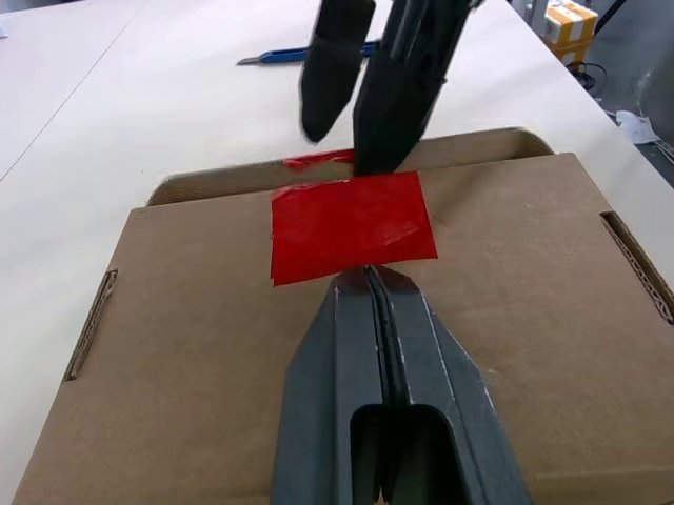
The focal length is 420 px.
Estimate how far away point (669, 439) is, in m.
0.075
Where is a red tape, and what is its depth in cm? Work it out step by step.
Location: (342, 225)
Edges: (273, 238), (425, 211)
Size in the image = √((425 - 273)² + (238 - 211)²) = 154 px
True size ≈ 4.5 cm
Depth = focal length · true size / size in the image = 420 · 4.5 / 154 = 12.3 cm
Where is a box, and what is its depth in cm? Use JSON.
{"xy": [541, 283], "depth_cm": 10.3}
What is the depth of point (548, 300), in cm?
9.9
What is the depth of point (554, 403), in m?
0.083
